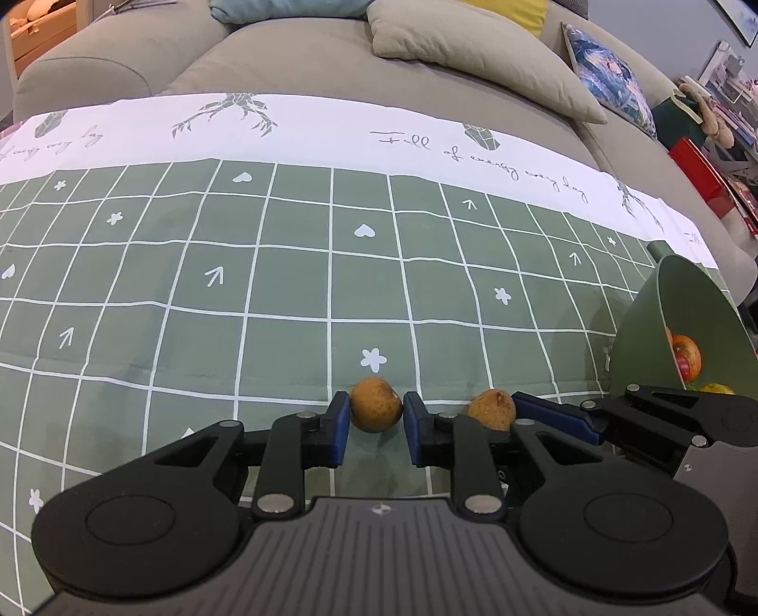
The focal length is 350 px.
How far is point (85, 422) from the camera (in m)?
0.129
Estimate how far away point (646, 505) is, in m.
0.047
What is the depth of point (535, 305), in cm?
24.2
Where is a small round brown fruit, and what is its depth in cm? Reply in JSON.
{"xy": [374, 403], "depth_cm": 15.5}
